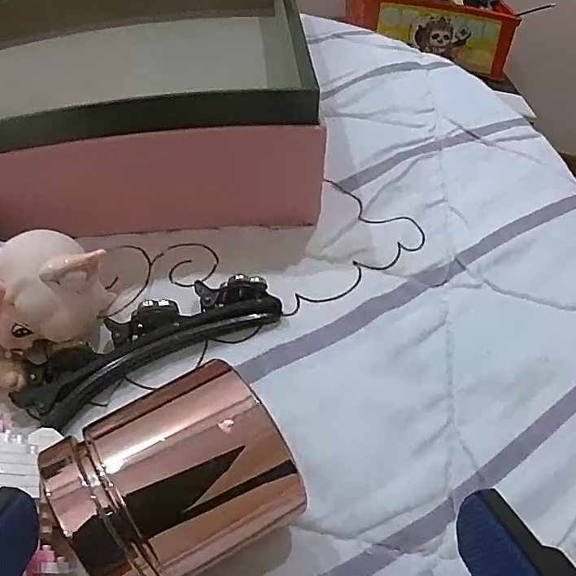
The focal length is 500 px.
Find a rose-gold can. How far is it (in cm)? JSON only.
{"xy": [165, 486], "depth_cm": 10.1}
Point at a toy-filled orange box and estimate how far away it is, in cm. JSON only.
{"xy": [473, 38], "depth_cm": 76.5}
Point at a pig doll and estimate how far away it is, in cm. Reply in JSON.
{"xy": [39, 288], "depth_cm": 14.1}
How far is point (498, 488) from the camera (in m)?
0.13
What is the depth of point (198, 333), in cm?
16.1
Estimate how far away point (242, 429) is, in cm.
10.7
